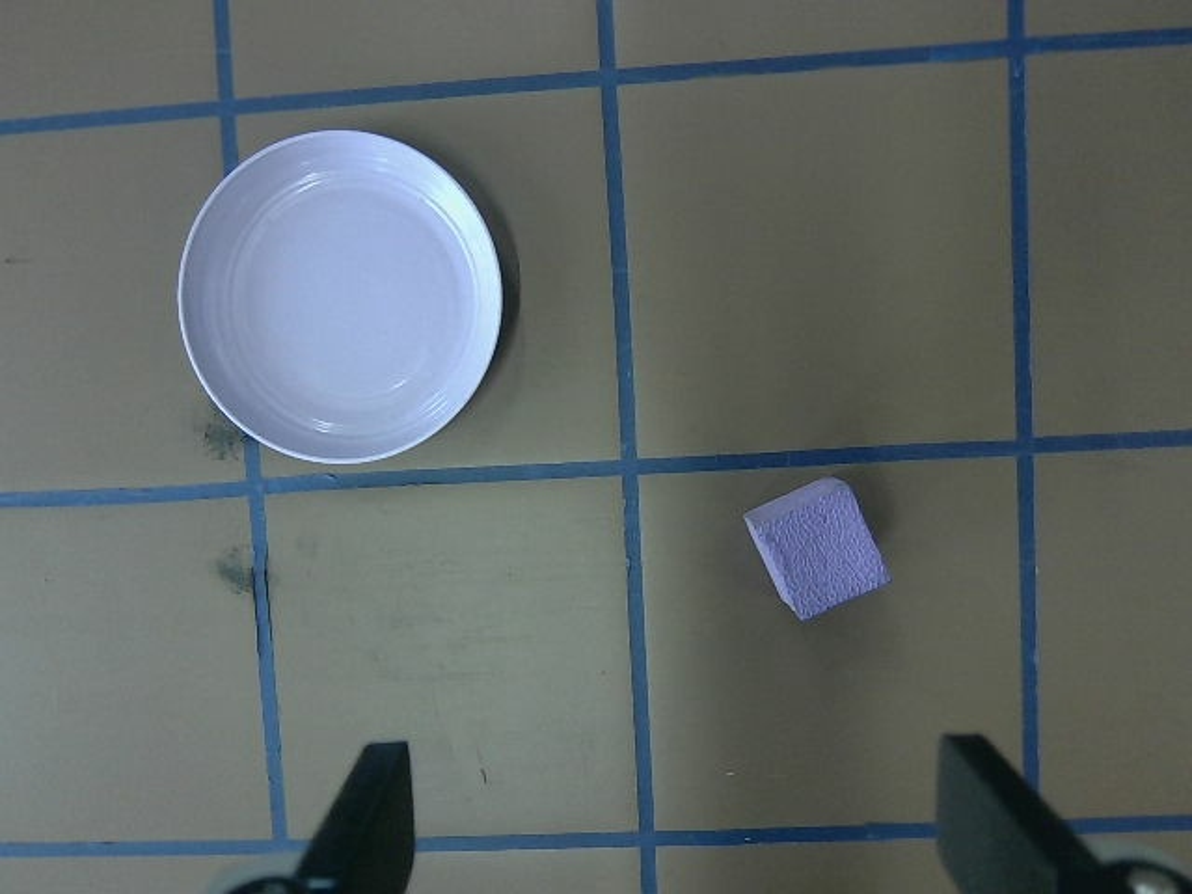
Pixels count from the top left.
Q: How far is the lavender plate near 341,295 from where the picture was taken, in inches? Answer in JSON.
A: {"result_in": 21.2}
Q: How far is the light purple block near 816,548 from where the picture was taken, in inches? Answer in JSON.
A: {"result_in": 18.6}
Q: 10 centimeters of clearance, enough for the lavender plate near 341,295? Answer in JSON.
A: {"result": false}
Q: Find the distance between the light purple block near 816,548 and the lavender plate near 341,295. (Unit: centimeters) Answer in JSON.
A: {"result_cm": 32.5}
